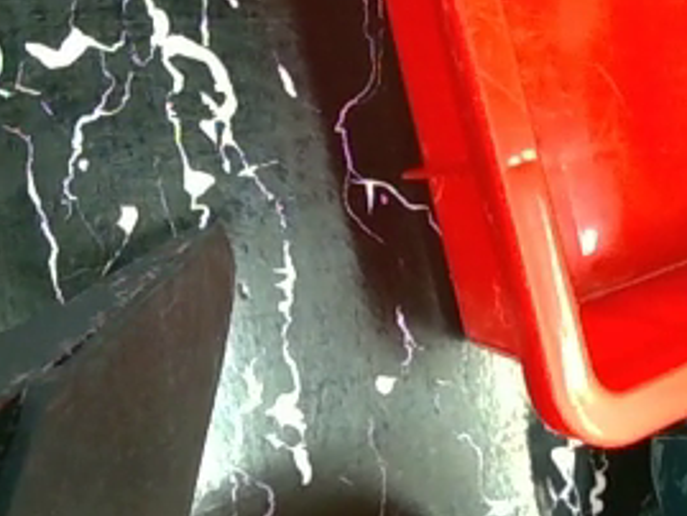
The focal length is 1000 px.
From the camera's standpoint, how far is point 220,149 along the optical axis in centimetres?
28.8

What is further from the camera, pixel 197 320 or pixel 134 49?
pixel 134 49

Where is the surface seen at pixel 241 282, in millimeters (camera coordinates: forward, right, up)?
(292, -28, -6)

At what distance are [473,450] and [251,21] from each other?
0.149m

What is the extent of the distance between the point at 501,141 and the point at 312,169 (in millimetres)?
80

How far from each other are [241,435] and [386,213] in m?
0.076

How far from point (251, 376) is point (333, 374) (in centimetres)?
2.5

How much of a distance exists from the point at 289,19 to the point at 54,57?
6.6 cm

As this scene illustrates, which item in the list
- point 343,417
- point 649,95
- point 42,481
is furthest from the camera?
point 649,95

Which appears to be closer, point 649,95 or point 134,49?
point 134,49

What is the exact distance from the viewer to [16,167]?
0.269 metres

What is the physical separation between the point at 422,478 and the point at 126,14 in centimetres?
16.3

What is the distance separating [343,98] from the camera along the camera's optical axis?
301mm

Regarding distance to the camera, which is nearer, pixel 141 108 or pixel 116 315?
pixel 116 315

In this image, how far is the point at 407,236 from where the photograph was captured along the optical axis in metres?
0.310

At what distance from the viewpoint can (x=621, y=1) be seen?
0.333 meters

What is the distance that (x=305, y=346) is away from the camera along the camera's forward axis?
0.983ft

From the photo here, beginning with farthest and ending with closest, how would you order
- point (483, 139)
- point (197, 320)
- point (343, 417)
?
point (343, 417)
point (483, 139)
point (197, 320)

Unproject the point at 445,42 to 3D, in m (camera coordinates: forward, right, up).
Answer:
(0.234, 0.024, 0.052)

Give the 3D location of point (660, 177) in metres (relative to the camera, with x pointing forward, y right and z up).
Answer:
(0.341, 0.112, 0.028)

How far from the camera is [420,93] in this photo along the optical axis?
11.37 inches

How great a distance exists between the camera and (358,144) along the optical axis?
30.3cm

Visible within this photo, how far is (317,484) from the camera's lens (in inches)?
11.91
